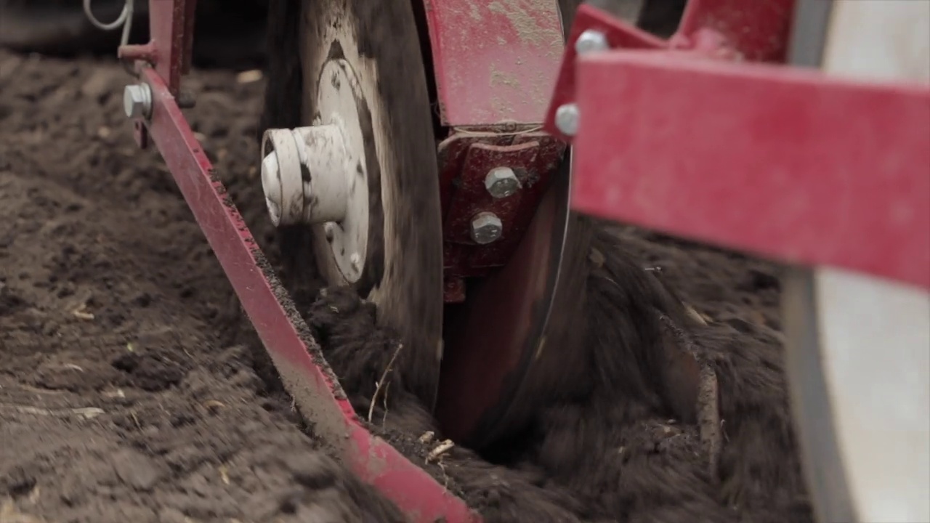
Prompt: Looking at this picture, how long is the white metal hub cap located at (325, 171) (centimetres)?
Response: Measured end to end, the white metal hub cap located at (325, 171) is approximately 14.5cm.

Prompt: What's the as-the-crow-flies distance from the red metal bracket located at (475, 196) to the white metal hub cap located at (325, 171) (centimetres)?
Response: The estimated distance from the white metal hub cap located at (325, 171) to the red metal bracket located at (475, 196) is 14.1cm.

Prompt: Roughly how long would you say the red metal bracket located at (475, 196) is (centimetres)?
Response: Measured end to end, the red metal bracket located at (475, 196) is approximately 10.8cm.

